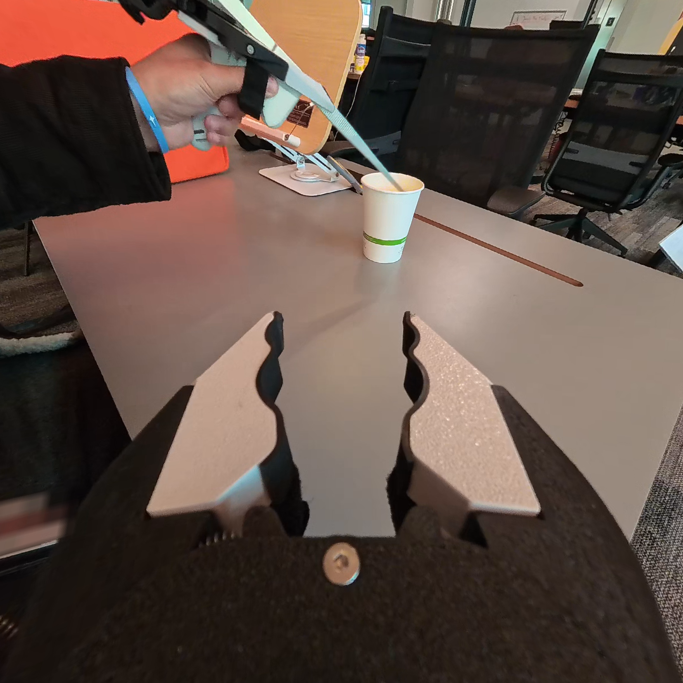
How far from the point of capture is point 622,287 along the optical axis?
1.561 feet

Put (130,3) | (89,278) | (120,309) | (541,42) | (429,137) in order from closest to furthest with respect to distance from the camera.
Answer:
(130,3), (120,309), (89,278), (541,42), (429,137)

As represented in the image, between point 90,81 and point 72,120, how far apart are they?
36 millimetres

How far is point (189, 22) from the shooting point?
0.914 feet

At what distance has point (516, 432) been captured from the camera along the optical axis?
7.5cm

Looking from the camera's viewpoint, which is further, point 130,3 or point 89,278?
point 89,278

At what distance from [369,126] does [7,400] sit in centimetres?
149.6

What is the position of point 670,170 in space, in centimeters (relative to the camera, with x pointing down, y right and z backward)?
(-89.3, 173.4, -164.0)

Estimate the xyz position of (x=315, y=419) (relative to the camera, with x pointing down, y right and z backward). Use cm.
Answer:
(7.1, -2.3, -27.9)

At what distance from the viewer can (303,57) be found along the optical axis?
0.588 meters

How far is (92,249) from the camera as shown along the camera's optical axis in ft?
1.577

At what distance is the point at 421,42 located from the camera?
4.090 feet

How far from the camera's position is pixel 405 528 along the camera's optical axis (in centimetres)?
5.7

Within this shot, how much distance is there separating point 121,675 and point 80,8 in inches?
30.74

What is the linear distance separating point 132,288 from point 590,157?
2371 millimetres

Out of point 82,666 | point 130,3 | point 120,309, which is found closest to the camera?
point 82,666

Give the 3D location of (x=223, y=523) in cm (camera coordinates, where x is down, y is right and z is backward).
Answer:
(3.7, -2.4, -6.3)

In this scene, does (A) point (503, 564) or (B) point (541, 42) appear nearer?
(A) point (503, 564)

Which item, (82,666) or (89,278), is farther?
(89,278)

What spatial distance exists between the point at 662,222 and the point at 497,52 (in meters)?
2.909

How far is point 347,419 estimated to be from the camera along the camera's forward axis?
280 mm

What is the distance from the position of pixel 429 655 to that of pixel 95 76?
16.43 inches

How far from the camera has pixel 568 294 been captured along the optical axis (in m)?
0.454
